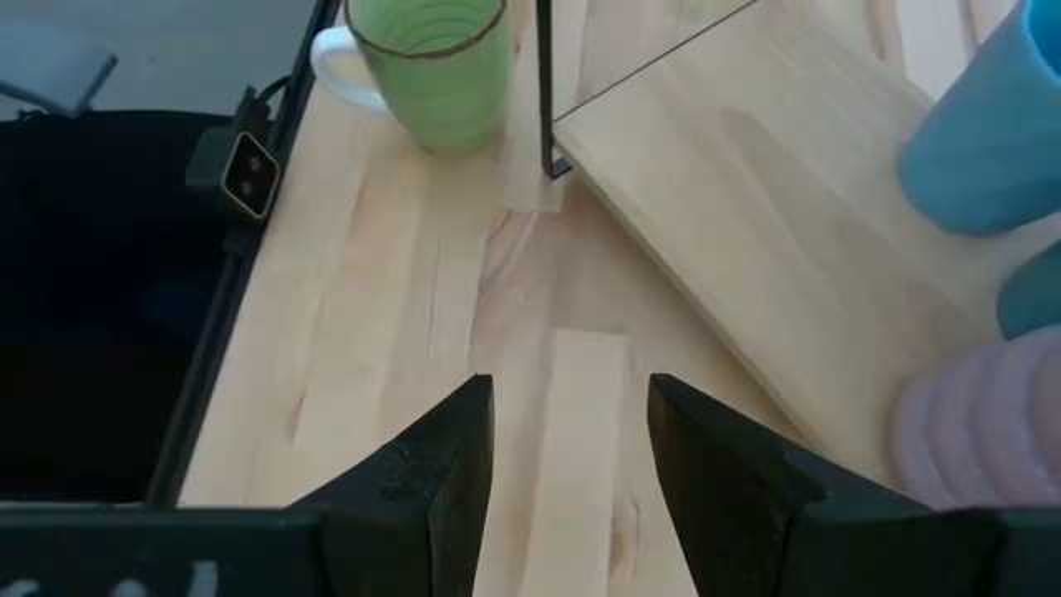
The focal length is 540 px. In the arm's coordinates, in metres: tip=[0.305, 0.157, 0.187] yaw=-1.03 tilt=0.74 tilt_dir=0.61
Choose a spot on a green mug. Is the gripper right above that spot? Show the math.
Green mug: at (440, 75)
Where the gripper would land: (568, 471)
Gap right in the image: about -0.064 m
Gap up in the image: about 0.195 m
Image right, in the arm's axes = (cos(yaw), sin(yaw)) = (cos(-1.03), sin(-1.03)) = (0.515, -0.857)
Image up, in the arm's axes = (-sin(yaw), cos(yaw)) = (0.857, 0.515)
Move = gap right * image right + gap up * image up = -0.064 * (0.515, -0.857) + 0.195 * (0.857, 0.515) = (0.134, 0.155) m
New position = tip + move = (0.305, 0.157) + (0.134, 0.155) = (0.439, 0.312) m
Distance to move = sqrt(0.134^2 + 0.155^2) = 0.205 m
Lined up (within 0.02 m)? 0.205 >= 0.02, so no
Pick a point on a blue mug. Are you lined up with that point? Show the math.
Blue mug: at (982, 155)
Where the gripper would land: (568, 471)
Gap right in the image: about 0.193 m
Gap up in the image: about 0.131 m
Image right, in the arm's axes = (cos(yaw), sin(yaw)) = (cos(-1.03), sin(-1.03)) = (0.515, -0.857)
Image up, in the arm's axes = (-sin(yaw), cos(yaw)) = (0.857, 0.515)
Move = gap right * image right + gap up * image up = 0.193 * (0.515, -0.857) + 0.131 * (0.857, 0.515) = (0.212, -0.098) m
New position = tip + move = (0.305, 0.157) + (0.212, -0.098) = (0.517, 0.059) m
Distance to move = sqrt(0.212^2 + (-0.098)^2) = 0.234 m
Lined up (within 0.02 m)? 0.234 >= 0.02, so no
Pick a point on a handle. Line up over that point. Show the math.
Handle: at (334, 42)
Where the gripper would land: (568, 471)
Gap right in the image: about -0.126 m
Gap up in the image: about 0.223 m
Image right, in the arm's axes = (cos(yaw), sin(yaw)) = (cos(-1.03), sin(-1.03)) = (0.515, -0.857)
Image up, in the arm's axes = (-sin(yaw), cos(yaw)) = (0.857, 0.515)
Move = gap right * image right + gap up * image up = -0.126 * (0.515, -0.857) + 0.223 * (0.857, 0.515) = (0.126, 0.223) m
New position = tip + move = (0.305, 0.157) + (0.126, 0.223) = (0.431, 0.380) m
Distance to move = sqrt(0.126^2 + 0.223^2) = 0.256 m
Lined up already (within 0.02 m)? 0.256 >= 0.02, so no
